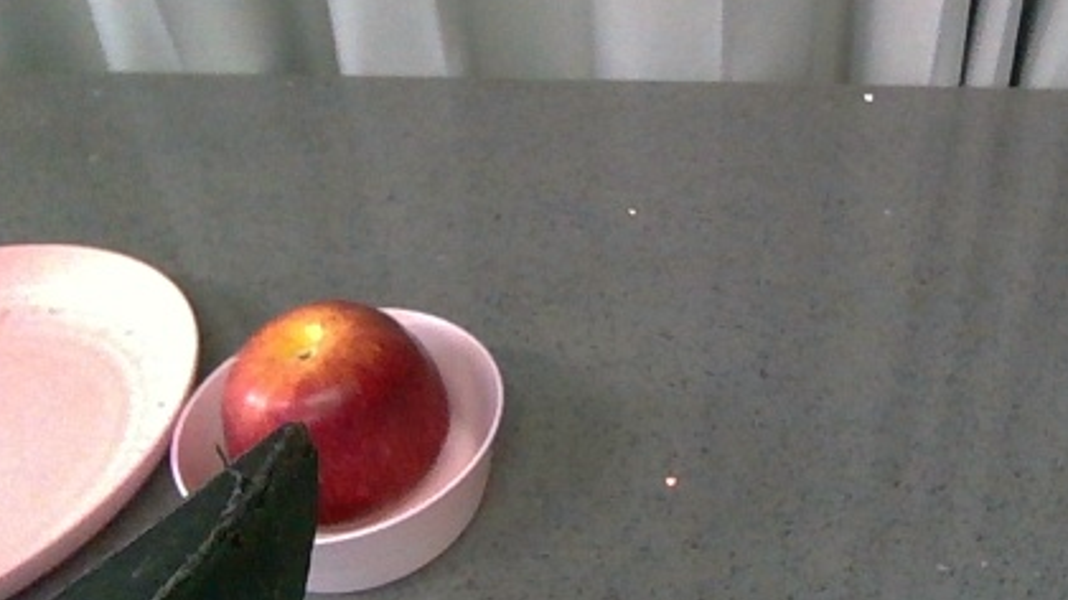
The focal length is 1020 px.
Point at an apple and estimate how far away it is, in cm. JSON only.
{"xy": [331, 364], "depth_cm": 34.3}
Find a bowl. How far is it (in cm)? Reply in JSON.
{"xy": [359, 555], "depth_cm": 34.4}
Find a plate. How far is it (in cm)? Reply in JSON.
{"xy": [16, 380], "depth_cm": 45.8}
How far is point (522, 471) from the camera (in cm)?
41.7
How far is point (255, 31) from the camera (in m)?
0.746
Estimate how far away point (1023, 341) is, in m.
0.485
